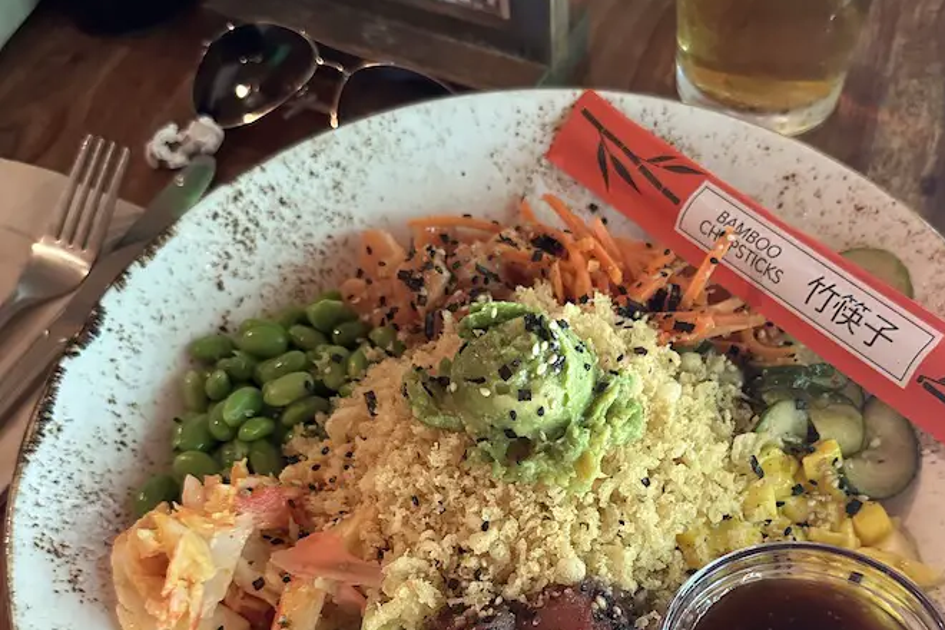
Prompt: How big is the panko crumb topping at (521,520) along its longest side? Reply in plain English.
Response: Probably 11 cm.

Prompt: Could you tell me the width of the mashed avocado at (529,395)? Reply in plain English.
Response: I'd put it at 6 cm.

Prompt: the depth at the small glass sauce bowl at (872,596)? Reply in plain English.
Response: It's roughly 38 cm from the lens.

